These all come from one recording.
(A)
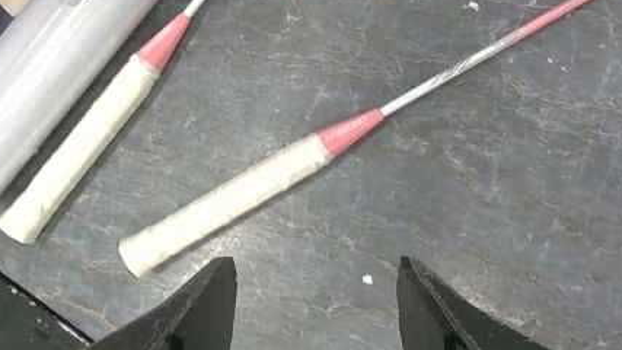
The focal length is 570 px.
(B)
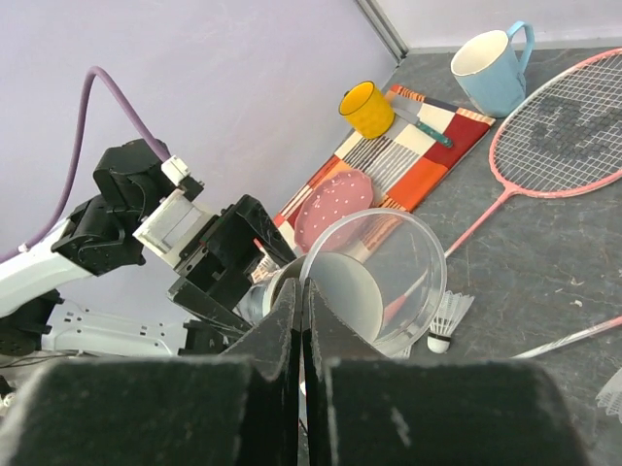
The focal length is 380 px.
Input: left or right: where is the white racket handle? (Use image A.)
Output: left
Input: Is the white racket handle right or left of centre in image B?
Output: right
